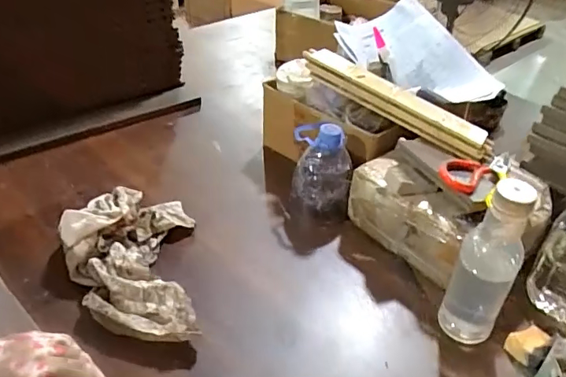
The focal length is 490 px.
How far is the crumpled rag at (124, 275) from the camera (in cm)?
60.5
